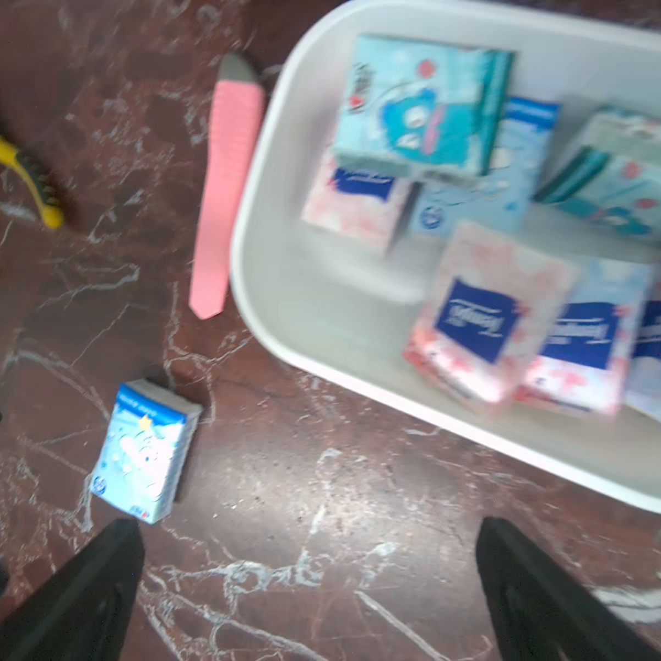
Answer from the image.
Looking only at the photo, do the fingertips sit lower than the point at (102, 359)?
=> Yes.
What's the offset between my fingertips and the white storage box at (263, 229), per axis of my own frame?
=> 26 millimetres left, 41 millimetres up and 140 millimetres forward, gripper frame.
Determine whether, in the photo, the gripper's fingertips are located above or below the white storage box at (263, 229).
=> The gripper's fingertips appear below the white storage box at (263, 229) in the photo.
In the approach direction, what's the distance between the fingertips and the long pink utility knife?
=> Roughly 186 millimetres.
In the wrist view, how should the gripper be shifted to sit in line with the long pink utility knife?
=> Correction is 53 millimetres left and 51 millimetres up.
